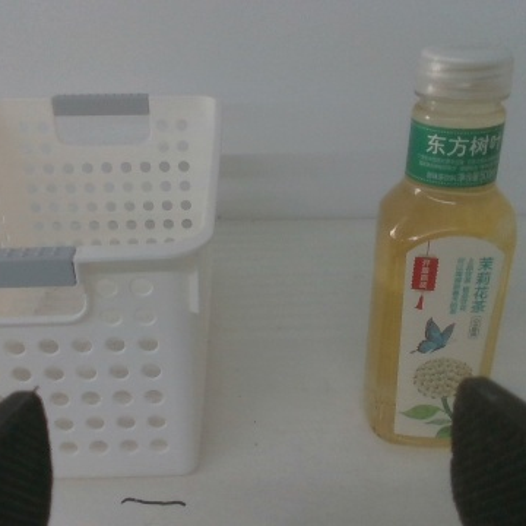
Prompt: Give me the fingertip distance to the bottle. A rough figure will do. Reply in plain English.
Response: Measured at the fingertips, my distance to the bottle is 0.20 metres.

